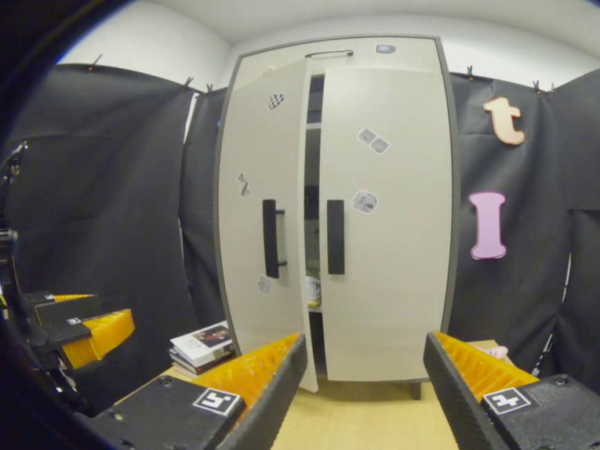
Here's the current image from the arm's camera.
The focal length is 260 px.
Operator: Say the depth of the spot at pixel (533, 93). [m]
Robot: 0.678 m
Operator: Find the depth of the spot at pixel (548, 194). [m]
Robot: 0.691 m
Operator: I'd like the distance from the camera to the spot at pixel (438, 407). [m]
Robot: 0.401 m
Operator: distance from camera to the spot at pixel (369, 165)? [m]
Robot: 0.432 m
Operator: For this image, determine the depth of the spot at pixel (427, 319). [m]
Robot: 0.424 m
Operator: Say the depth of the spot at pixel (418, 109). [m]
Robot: 0.403 m
